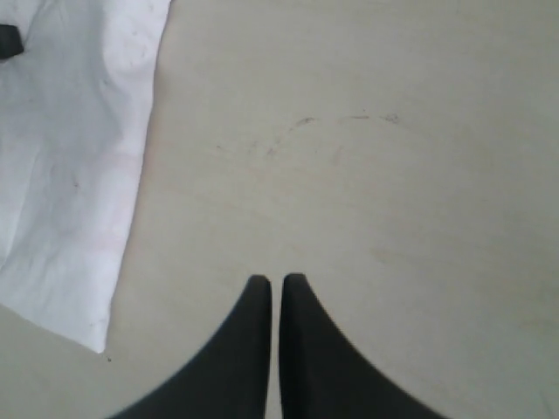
the depth at the surface at [555, 102]?
Approx. 174 mm.
When you look at this picture and think about how far things are from the camera, which would you say is nearer, the surface at [479, 321] or the surface at [83, 250]?
The surface at [479, 321].
Give me the depth of the surface at [240, 173].
Approx. 260 mm.
Who's farther from the camera here, the surface at [499, 72] or the surface at [76, 154]?
The surface at [76, 154].
How far from the camera would you say the surface at [410, 109] is?
Approx. 207 mm.
Checking: how far is the surface at [83, 250] from the surface at [410, 109]?
Approx. 260 mm.
